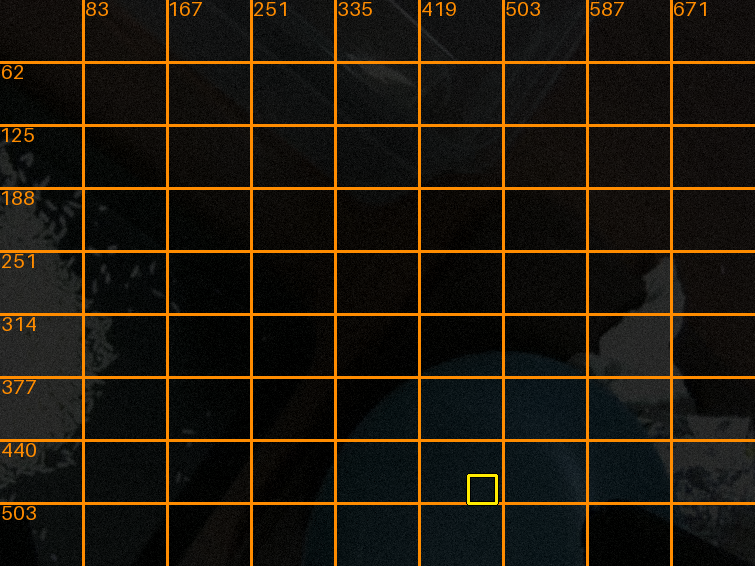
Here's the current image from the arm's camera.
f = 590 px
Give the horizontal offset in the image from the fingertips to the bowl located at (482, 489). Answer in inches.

3.8 in to the right.

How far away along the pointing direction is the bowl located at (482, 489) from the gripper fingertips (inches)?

6.9 in.

